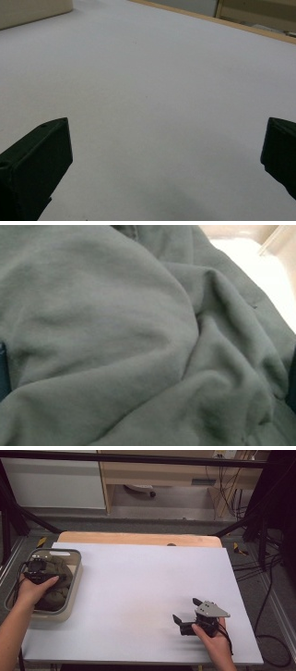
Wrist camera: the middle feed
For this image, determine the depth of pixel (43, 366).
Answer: Looks like 8.2 centimeters.
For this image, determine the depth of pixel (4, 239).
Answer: Looks like 9.2 centimeters.
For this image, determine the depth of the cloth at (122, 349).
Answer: Looks like 8.3 centimeters.
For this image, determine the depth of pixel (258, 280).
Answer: Looks like 16.3 centimeters.
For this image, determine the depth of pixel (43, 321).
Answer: Looks like 8.4 centimeters.
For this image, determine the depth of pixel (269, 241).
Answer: Looks like 16.3 centimeters.
